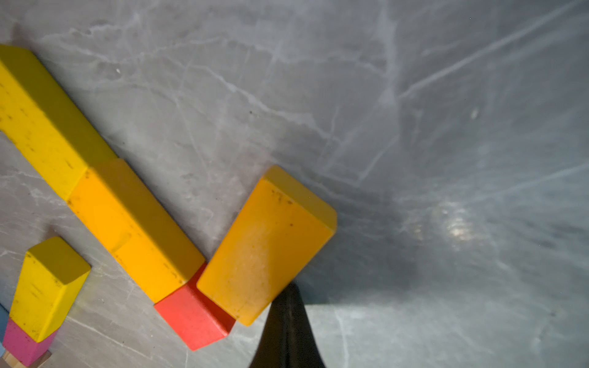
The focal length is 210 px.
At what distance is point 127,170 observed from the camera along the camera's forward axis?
9.7 centimetres

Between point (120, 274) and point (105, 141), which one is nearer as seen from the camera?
point (105, 141)

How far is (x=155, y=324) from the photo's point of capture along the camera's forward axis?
0.439 ft

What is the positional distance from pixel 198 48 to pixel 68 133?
69 millimetres

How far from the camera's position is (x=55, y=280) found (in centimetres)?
12.0

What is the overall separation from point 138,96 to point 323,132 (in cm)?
7.8

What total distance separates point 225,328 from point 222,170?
70mm

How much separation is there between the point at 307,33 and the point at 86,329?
243 mm

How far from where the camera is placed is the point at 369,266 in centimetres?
8.2

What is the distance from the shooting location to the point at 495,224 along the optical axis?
0.067m

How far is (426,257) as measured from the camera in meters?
0.076

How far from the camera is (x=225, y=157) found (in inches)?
3.32

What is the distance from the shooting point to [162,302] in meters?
0.101

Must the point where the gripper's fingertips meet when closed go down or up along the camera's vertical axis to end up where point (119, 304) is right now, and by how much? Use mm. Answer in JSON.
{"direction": "down", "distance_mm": 27}

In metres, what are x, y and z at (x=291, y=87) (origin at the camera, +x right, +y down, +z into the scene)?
(0.001, -0.029, 0.070)

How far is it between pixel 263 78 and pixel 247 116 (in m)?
0.014

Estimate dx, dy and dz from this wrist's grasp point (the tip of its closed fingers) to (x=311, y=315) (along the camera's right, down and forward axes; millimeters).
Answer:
(10, 9, 3)

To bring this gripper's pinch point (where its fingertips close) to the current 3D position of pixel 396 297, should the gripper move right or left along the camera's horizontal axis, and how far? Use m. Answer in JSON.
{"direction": "right", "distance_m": 0.043}

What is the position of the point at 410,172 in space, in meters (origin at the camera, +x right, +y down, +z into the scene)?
(0.041, -0.002, 0.068)

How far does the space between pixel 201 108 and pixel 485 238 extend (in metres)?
0.110

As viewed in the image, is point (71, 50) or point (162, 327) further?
point (162, 327)

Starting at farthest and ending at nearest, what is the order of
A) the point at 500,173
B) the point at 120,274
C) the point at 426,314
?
1. the point at 120,274
2. the point at 426,314
3. the point at 500,173

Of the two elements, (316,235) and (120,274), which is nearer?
(316,235)

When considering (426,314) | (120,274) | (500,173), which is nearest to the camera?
(500,173)

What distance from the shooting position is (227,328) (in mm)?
98

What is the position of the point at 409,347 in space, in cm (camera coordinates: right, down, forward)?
(5.2, 6.8, 8.9)

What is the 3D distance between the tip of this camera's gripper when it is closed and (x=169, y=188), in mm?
74
